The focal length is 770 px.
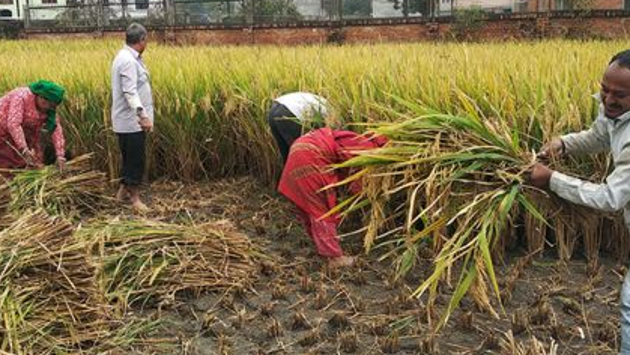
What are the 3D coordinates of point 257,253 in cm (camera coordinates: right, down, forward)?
(-32, 42, 425)

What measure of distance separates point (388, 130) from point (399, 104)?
1187 mm

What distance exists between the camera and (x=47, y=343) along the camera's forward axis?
312 cm

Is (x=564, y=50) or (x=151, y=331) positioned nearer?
(x=151, y=331)

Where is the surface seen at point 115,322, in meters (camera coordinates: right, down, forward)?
(-0.90, 0.65, 3.44)

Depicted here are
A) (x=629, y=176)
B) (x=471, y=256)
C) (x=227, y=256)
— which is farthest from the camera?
(x=227, y=256)

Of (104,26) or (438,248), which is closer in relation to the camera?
(438,248)

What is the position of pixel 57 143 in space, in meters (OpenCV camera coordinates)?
(-1.79, -0.24, 5.33)

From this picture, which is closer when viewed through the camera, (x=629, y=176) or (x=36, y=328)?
(x=629, y=176)

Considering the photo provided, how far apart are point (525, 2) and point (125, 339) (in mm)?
23084

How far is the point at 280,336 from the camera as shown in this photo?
11.3 feet

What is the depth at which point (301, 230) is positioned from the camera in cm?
481

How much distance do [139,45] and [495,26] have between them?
14.0 metres

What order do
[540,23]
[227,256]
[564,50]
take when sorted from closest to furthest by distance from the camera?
[227,256], [564,50], [540,23]

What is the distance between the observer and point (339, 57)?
297 inches

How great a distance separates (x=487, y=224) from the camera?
9.63 feet

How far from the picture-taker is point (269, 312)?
12.0 ft

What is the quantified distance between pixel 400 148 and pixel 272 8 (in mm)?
18922

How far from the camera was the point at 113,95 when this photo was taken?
563 centimetres

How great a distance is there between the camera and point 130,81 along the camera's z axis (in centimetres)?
549

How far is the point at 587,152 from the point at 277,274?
5.64 feet

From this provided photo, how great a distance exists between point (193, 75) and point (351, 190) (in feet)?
9.91

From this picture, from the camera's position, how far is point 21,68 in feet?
25.5
